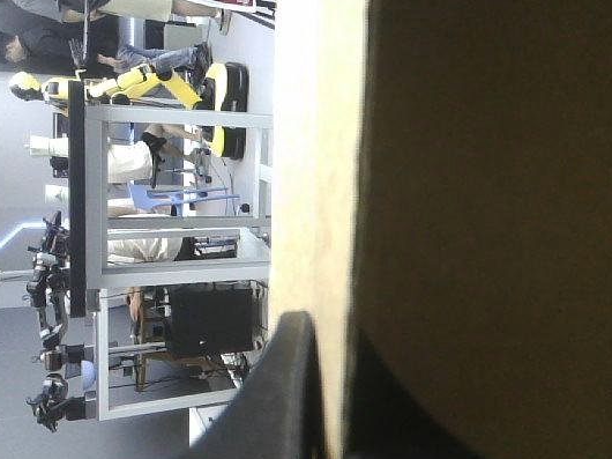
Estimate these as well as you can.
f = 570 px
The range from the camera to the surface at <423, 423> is 0.077 m.
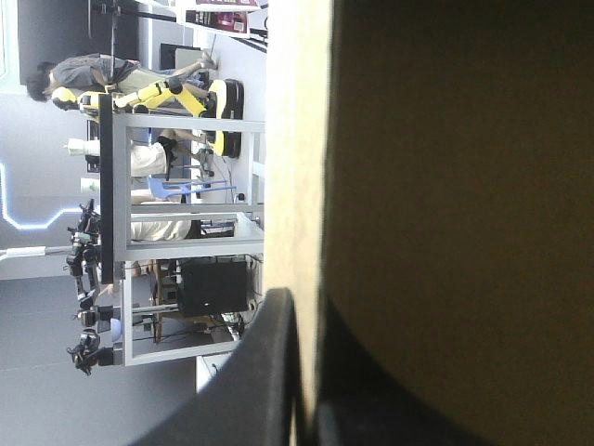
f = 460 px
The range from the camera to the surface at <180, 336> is 3.708 m.
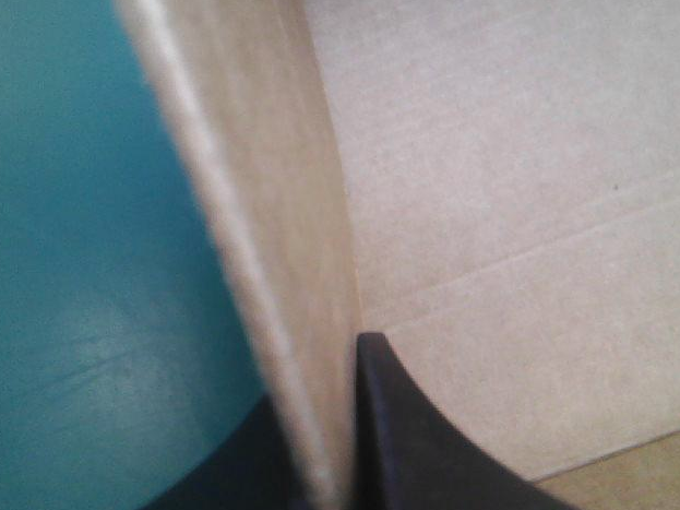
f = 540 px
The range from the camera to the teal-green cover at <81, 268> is 0.187 m.
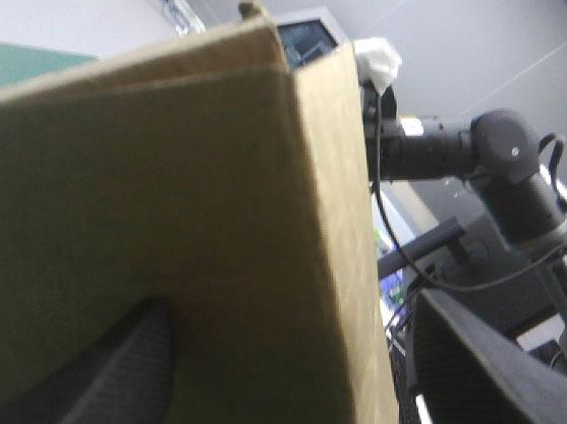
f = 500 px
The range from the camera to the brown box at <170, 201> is 0.107 m.
